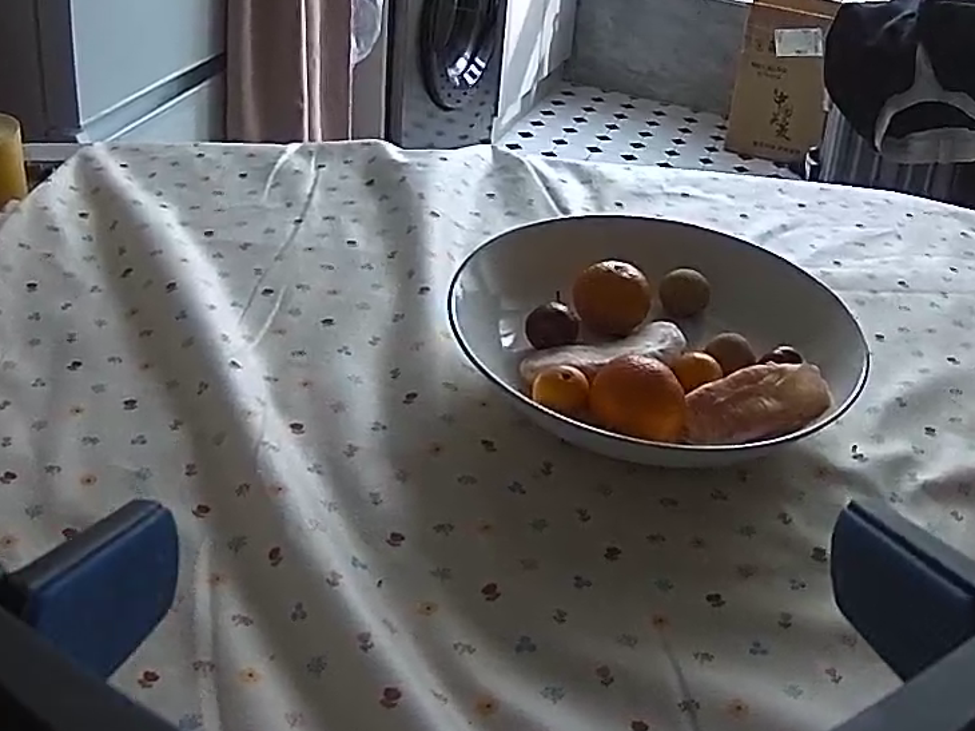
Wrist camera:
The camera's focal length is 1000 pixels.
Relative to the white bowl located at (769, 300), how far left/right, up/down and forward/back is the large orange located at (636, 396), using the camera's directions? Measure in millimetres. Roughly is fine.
87 millimeters left / 37 millimeters down / 108 millimeters back

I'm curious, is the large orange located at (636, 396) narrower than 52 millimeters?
yes

